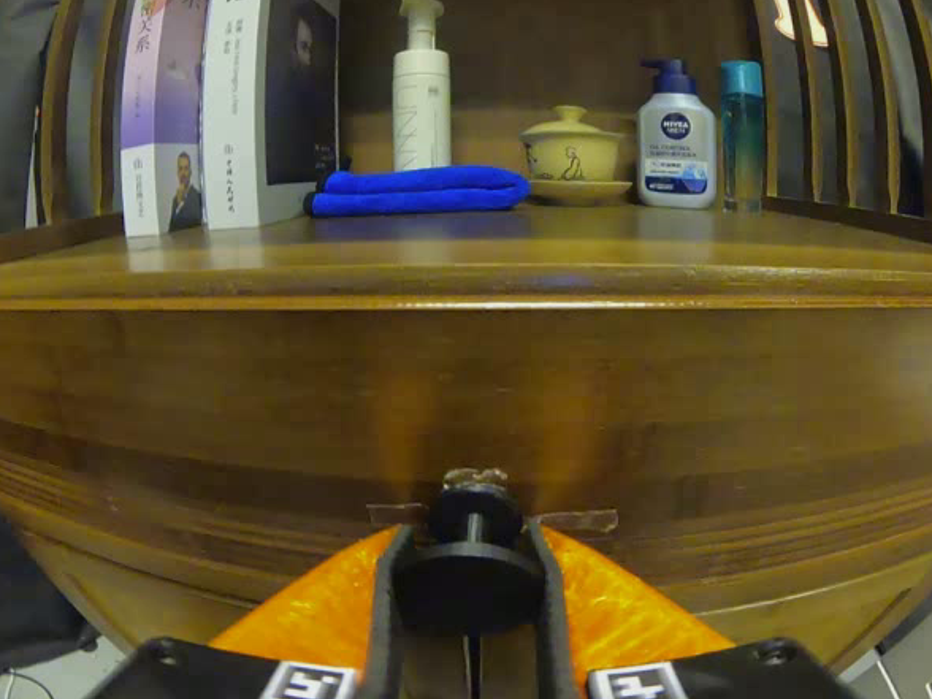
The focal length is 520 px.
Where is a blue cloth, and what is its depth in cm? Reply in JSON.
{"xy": [457, 186], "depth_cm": 31.1}
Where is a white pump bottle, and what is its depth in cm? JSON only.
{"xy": [422, 83], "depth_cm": 33.7}
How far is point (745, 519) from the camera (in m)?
0.142
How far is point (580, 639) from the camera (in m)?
0.080
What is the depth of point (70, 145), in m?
0.238
